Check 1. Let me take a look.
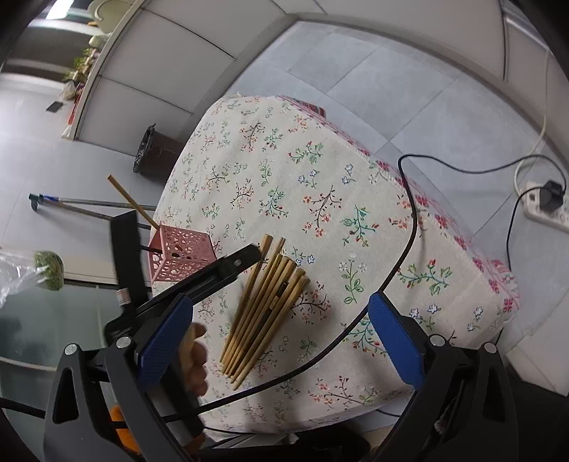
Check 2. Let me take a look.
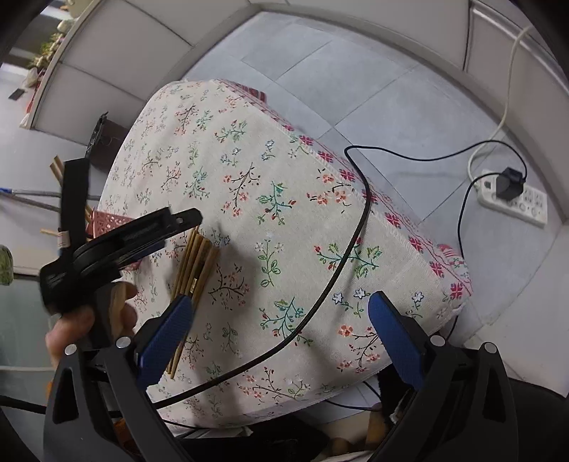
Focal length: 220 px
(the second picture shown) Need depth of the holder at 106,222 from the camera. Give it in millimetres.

267 millimeters

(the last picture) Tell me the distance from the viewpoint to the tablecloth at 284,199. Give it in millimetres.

202 millimeters

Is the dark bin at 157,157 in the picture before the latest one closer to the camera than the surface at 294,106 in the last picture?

nope

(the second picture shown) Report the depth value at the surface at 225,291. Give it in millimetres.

228 millimeters

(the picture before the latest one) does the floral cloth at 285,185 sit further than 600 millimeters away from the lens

nope

